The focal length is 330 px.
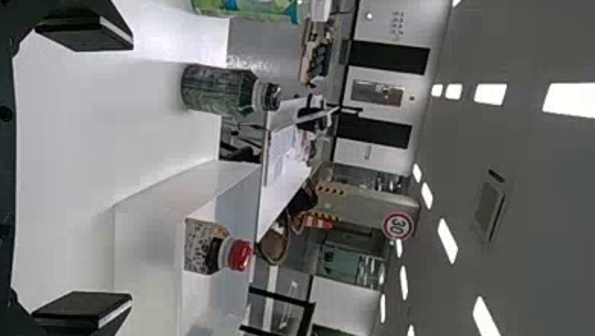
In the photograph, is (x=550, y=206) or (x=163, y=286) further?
(x=550, y=206)

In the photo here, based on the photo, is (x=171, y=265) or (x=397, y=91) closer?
(x=171, y=265)

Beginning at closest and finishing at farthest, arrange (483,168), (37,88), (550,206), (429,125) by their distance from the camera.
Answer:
(37,88)
(550,206)
(483,168)
(429,125)

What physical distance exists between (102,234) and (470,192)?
5.45m

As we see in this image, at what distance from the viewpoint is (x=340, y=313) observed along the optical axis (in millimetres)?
11464

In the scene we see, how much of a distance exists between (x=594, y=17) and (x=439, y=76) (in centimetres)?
668.6

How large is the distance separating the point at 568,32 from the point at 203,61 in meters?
4.12

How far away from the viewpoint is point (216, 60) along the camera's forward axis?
0.54 m

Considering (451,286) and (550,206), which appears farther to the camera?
(451,286)

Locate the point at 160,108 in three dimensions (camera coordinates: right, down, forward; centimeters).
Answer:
(-17.3, -7.5, 41.2)

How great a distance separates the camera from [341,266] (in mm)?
11858

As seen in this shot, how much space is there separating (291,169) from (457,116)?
19.526 ft

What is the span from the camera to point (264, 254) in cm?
161.4

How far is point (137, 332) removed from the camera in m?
0.39

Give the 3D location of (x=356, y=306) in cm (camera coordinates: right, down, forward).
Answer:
(207.0, 483.9, 1142.1)

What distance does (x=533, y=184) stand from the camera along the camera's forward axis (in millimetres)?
3284

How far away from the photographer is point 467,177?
208.23 inches

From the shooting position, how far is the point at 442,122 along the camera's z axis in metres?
7.86

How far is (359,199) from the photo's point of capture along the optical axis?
863.6 centimetres

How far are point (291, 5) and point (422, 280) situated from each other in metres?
7.27

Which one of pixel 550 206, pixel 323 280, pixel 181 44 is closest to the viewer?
pixel 181 44

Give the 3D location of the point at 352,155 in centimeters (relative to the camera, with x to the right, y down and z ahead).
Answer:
(184.9, -41.0, 1117.9)

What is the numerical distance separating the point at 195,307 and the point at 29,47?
1.722 ft
